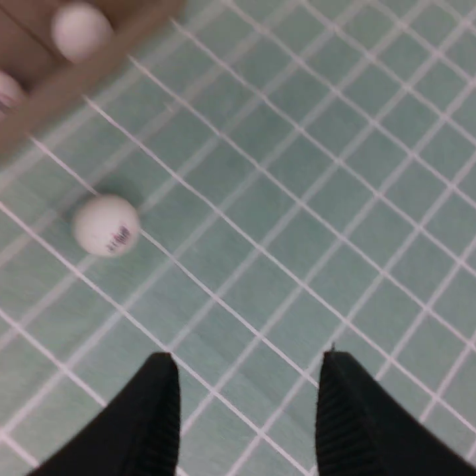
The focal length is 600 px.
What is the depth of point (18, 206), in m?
0.408
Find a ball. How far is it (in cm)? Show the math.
Location: (107, 227)
Opposite edges: (106, 195), (106, 256)
Size in pixels = 256 - 195 = 61 px
True size: about 4.1 cm
Distance from the camera = focal length * true size / size in pixels = 600 * 4.1 / 61 = 40.3 cm
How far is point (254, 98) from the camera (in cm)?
47.3
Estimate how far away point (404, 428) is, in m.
0.086
